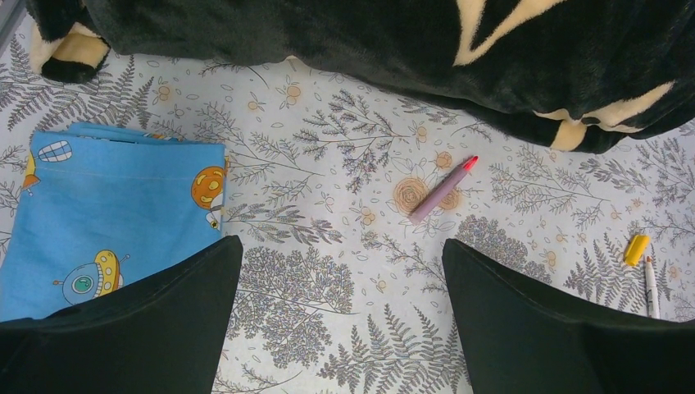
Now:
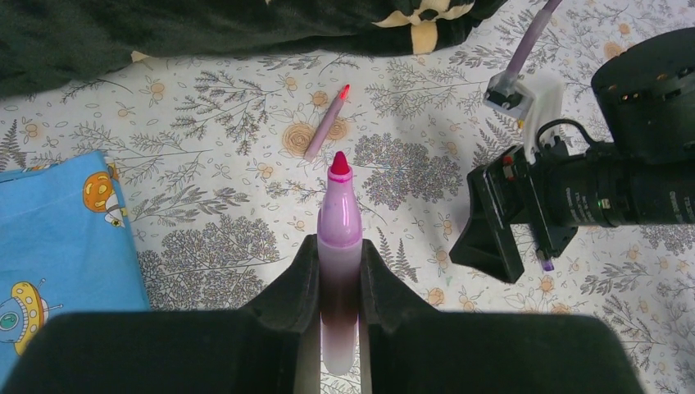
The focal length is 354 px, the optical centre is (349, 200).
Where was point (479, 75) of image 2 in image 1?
[603, 191]
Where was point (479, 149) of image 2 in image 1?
[576, 269]
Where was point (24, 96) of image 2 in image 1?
[169, 56]
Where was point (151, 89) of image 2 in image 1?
[287, 91]
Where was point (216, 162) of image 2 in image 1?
[324, 190]
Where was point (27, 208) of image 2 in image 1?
[136, 176]
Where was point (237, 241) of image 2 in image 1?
[316, 280]
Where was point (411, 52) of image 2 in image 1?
[547, 145]
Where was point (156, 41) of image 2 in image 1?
[324, 58]
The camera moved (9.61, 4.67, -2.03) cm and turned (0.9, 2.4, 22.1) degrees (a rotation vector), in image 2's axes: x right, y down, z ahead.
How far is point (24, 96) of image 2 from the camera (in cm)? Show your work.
In image 1: (169, 56)
Lens distortion: small
Without the rotation = (169, 56) rotated by (-0.9, -2.4, -22.1) degrees = (110, 141)
Shift in x = 110 - 24 = 86 px
Pixels from centre = 110 - 349 = -239 px
Depth = (focal length * move right - pixels from centre * move ahead) / shift = (354 * 9.61 - (-239) * (-2.03)) / 86 = (3401.94 - 485.17) / 86 = 2916.77 / 86 = 33.9 cm
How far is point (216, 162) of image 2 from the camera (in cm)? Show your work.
In image 1: (324, 190)
Lens distortion: small
Without the rotation = (324, 190) rotated by (-0.9, -2.4, -22.1) degrees = (309, 208)
Shift in x = 309 - 216 = 93 px
Pixels from centre = 309 - 349 = -40 px
Depth = (focal length * move right - pixels from centre * move ahead) / shift = (354 * 9.61 - (-40) * (-2.03)) / 93 = (3401.94 - 81.2) / 93 = 3320.74 / 93 = 35.7 cm
